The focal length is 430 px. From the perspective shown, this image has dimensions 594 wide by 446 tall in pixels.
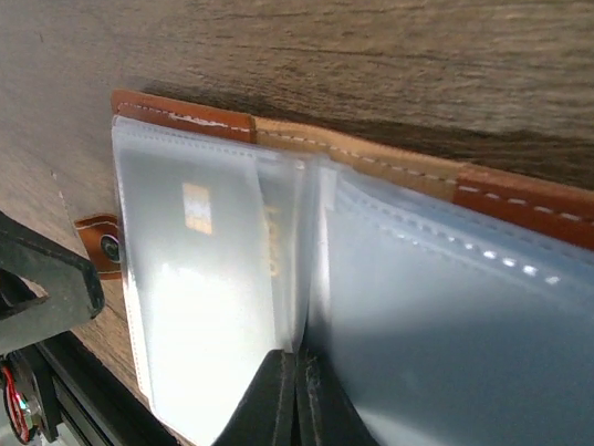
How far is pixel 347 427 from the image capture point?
61mm

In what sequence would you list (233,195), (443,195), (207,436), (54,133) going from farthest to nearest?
1. (54,133)
2. (207,436)
3. (233,195)
4. (443,195)

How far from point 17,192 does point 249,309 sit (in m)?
0.196

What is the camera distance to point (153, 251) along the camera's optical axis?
0.379ft

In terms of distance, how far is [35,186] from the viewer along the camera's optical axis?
203 mm

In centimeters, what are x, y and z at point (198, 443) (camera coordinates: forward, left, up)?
(13.6, 3.1, -7.0)

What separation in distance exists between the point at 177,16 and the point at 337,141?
5.6 centimetres

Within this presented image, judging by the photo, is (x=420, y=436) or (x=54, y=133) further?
(x=54, y=133)

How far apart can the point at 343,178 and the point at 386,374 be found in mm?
34

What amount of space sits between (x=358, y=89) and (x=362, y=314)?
38mm

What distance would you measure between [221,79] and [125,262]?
65 millimetres

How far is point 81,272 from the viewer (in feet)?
0.354

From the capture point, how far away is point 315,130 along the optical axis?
7.7 centimetres

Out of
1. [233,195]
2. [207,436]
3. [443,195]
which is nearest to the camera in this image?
[443,195]

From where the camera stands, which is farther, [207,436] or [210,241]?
[207,436]

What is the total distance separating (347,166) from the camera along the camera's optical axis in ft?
0.233

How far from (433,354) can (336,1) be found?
5.9cm

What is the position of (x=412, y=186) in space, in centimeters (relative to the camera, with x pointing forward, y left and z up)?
(6.4, -1.7, 0.5)

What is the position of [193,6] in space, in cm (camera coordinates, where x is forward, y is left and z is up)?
(9.5, 2.3, 4.8)

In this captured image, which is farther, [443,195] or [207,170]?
[207,170]

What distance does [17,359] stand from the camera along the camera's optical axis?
0.987 ft

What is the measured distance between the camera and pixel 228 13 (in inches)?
3.47

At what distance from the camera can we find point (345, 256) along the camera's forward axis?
2.87 inches
